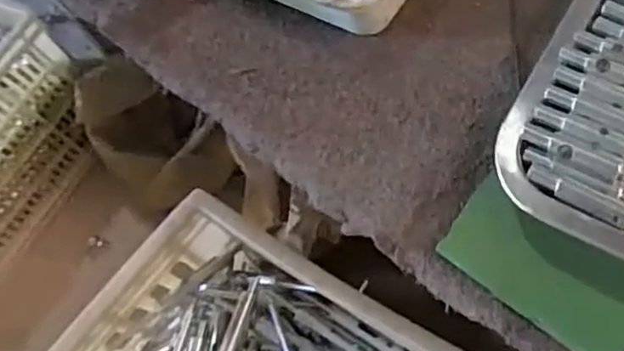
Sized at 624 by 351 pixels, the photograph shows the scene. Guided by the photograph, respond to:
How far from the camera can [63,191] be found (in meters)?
1.09

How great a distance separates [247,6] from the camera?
43.9 cm

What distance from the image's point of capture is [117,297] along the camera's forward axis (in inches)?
26.91

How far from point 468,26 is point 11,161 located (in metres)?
0.78

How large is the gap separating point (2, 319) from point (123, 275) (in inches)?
19.66

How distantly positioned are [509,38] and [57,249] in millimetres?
916

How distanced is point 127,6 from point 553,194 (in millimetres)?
316

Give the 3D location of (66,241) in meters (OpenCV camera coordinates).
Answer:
(-0.355, 0.092, 1.141)

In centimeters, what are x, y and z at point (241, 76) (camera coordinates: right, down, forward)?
(-4.0, -6.3, 41.8)

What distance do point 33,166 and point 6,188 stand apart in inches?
1.70

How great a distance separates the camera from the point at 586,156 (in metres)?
0.29

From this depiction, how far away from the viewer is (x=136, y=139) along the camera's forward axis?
1081 mm

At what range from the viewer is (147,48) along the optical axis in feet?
1.39

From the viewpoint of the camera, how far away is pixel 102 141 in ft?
3.37

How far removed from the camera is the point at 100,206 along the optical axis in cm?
116.4

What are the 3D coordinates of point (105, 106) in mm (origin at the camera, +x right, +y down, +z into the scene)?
(-277, -105, 1014)

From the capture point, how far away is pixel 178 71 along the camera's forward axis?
430 millimetres

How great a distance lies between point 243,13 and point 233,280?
40.3 cm
